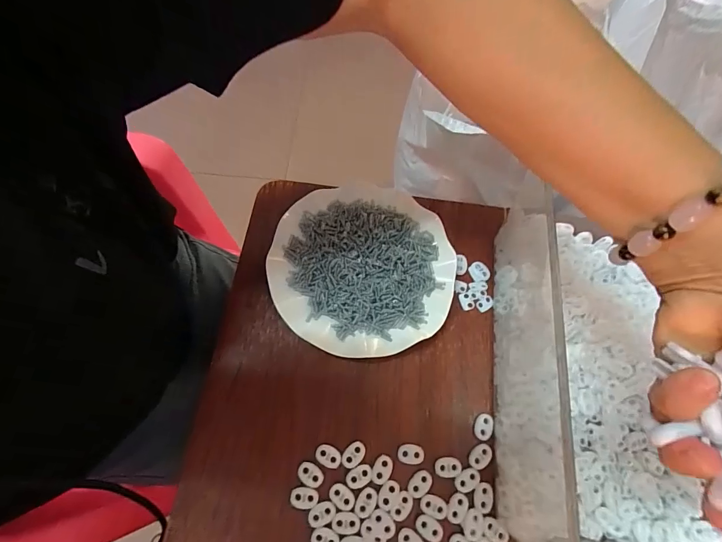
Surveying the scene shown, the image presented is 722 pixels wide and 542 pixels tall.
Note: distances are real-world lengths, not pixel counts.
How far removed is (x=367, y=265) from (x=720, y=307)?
0.863ft

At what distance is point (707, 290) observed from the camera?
0.159 m

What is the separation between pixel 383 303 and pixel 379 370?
0.065 metres

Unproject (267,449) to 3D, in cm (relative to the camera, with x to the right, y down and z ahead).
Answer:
(-8.1, 15.5, 31.9)

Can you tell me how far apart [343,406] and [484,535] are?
6.04 inches

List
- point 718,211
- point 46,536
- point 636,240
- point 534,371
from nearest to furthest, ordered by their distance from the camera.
1. point 718,211
2. point 636,240
3. point 534,371
4. point 46,536

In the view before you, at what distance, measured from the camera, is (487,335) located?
0.372 m

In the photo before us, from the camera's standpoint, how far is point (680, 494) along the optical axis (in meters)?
0.308

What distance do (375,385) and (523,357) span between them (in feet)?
0.442

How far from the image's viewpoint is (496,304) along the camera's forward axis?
14.90 inches

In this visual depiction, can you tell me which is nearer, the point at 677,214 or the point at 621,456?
the point at 677,214

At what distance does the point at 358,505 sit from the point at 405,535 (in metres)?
0.043

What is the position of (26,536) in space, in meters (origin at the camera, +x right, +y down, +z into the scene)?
(-0.315, 0.250, 0.345)

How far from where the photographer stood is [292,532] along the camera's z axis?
29.7 centimetres

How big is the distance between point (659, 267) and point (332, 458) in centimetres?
27.5

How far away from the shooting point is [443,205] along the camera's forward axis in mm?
437

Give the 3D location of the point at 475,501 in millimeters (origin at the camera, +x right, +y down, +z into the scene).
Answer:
(96, 194, 309)

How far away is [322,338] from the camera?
1.117 ft

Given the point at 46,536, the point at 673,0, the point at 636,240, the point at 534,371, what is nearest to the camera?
the point at 636,240

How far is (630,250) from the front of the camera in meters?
0.175

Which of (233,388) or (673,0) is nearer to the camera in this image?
(233,388)

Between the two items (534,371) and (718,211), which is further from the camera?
(534,371)

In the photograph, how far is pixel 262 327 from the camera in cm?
36.4
